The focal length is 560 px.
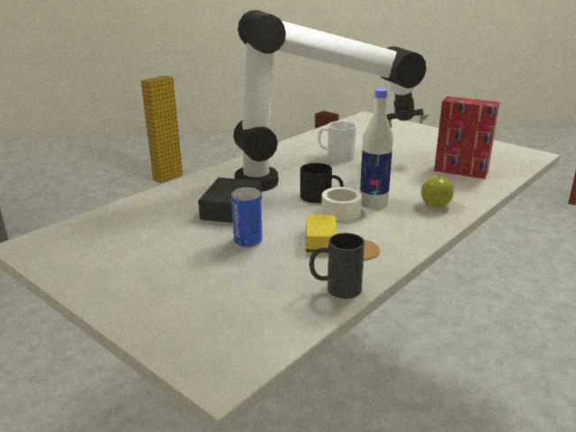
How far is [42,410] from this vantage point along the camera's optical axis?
6.738 ft

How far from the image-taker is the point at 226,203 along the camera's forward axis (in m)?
1.363

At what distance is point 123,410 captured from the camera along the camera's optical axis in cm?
204.7

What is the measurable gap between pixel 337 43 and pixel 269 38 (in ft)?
0.585

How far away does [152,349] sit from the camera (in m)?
0.963

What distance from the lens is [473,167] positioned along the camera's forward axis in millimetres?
1622

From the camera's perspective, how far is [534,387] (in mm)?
2114

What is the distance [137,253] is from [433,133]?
1.198 metres

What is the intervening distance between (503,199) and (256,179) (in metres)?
0.667

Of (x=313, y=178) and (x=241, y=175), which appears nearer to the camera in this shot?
(x=313, y=178)

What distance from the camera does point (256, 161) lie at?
151.7cm

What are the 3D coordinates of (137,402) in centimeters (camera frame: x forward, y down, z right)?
(208.1, 68.3, -55.0)

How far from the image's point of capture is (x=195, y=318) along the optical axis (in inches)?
40.97

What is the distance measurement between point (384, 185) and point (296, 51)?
0.408m

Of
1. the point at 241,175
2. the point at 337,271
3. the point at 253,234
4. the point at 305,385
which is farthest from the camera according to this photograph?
the point at 305,385

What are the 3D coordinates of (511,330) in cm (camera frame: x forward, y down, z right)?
(242.4, 49.9, 97.2)

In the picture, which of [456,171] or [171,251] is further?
[456,171]
